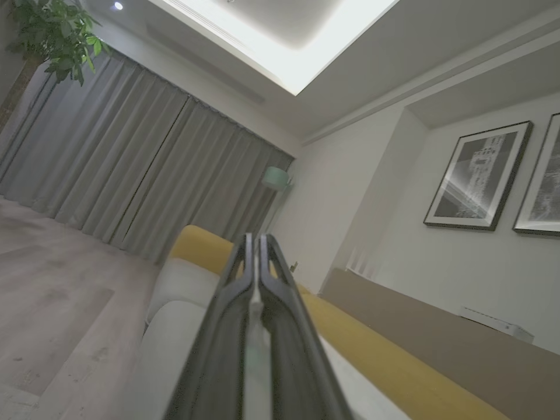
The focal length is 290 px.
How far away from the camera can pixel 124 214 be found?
3.16 metres

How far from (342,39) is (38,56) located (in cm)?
259.7

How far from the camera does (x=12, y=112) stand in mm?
2492

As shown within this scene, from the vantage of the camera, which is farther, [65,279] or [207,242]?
[207,242]

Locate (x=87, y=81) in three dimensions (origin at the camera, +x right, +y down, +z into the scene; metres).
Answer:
(-2.129, -1.430, 2.987)

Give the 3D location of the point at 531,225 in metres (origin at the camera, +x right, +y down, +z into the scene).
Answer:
(1.072, 0.067, 1.267)

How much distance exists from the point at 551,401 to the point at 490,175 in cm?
112.2

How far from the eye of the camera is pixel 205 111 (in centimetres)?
350.1

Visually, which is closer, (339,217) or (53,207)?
(339,217)

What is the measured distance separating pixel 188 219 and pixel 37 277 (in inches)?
76.70

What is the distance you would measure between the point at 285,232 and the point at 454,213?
5.240ft

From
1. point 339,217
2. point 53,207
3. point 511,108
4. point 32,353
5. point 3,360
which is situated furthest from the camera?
point 53,207

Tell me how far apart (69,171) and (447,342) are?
360.1cm

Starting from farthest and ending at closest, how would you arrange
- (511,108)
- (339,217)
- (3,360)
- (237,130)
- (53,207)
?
1. (237,130)
2. (53,207)
3. (339,217)
4. (511,108)
5. (3,360)

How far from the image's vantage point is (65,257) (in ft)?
6.68

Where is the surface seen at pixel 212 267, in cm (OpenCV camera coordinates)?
(-65.1, 54.9, 265.4)

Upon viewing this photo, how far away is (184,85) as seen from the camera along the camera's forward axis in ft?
10.99

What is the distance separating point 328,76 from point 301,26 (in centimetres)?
46.4

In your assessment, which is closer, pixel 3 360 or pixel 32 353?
pixel 3 360

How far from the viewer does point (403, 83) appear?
2.28 metres

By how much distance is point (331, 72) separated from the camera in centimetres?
253.2

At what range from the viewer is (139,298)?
202.8cm

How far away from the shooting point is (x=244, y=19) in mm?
2525
